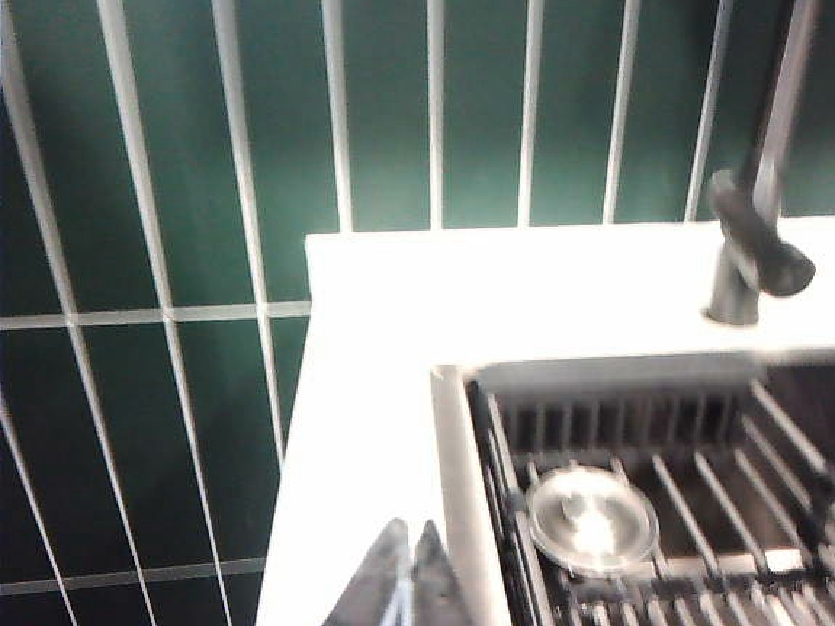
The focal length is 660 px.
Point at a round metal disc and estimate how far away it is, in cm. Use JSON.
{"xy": [591, 523], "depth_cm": 41.3}
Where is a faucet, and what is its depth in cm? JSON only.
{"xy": [757, 263], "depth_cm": 46.3}
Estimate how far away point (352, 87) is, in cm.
51.2
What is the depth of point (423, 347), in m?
0.508
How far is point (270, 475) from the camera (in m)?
0.646
